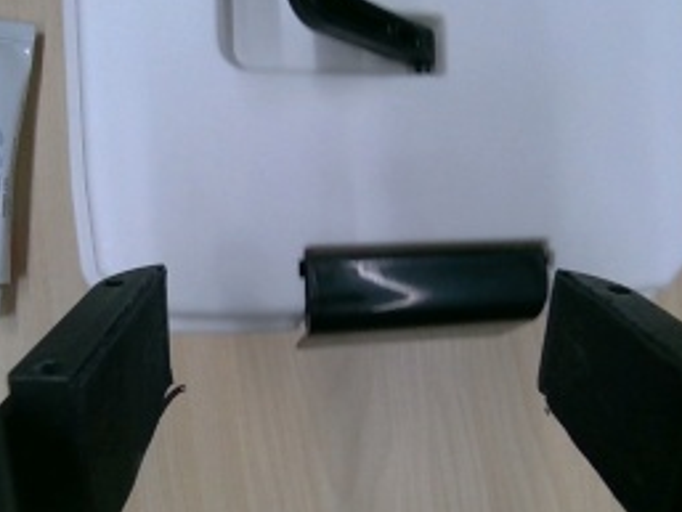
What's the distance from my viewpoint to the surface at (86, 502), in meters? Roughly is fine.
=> 0.07 meters
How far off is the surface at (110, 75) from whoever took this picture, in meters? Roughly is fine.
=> 0.13 meters
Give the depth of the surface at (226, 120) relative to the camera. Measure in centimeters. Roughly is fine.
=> 14 centimeters
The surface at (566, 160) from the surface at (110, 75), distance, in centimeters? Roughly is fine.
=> 12 centimeters
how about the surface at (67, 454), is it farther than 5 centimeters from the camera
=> Yes
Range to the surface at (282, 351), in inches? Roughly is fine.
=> 11 inches
